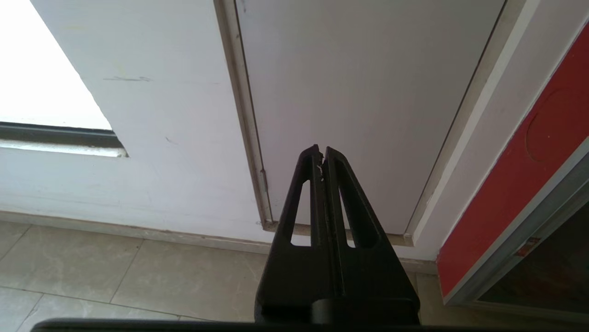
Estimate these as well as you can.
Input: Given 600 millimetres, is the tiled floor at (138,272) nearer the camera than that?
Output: nope
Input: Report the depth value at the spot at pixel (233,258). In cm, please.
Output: 127.7 centimetres
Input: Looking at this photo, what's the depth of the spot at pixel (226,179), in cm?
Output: 99.4 centimetres
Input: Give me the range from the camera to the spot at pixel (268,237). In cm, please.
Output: 120.7 centimetres
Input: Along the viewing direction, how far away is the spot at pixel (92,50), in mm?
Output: 721 millimetres
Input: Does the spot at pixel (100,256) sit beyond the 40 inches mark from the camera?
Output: yep
